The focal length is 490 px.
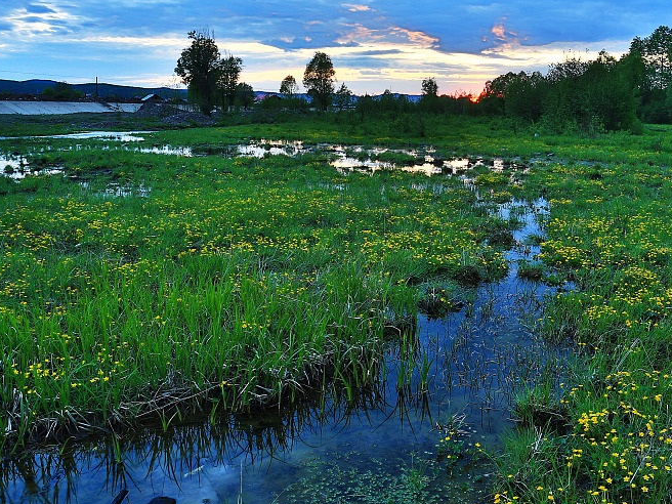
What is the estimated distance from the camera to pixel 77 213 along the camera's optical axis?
15672mm

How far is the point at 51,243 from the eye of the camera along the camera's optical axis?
13.1 m

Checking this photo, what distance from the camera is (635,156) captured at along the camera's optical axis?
2934cm

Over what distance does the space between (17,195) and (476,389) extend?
18114mm

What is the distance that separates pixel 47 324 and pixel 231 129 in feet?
171

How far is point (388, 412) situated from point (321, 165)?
72.3 feet

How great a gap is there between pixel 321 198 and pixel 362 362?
11.1 meters

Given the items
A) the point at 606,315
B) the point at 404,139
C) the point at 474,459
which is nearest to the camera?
the point at 474,459

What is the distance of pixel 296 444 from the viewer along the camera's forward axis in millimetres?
6384

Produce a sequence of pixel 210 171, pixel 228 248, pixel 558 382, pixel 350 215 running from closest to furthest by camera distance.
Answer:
pixel 558 382 < pixel 228 248 < pixel 350 215 < pixel 210 171

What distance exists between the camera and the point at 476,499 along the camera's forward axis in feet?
17.0

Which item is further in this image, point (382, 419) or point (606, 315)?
point (606, 315)

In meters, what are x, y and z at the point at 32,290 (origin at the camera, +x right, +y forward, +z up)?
(-5.37, 9.85, -0.61)

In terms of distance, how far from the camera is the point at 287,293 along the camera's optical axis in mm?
9127

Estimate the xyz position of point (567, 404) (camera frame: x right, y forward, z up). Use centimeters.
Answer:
(306, 632, -198)

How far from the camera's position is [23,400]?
6556 millimetres

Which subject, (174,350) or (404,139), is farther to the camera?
(404,139)

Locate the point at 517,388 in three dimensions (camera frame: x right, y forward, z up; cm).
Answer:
(262, 692, -192)

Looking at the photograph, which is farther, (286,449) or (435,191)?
(435,191)

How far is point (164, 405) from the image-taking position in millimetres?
6933

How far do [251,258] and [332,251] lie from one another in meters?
1.87

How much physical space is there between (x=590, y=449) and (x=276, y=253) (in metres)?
8.21

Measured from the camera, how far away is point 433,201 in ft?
58.2
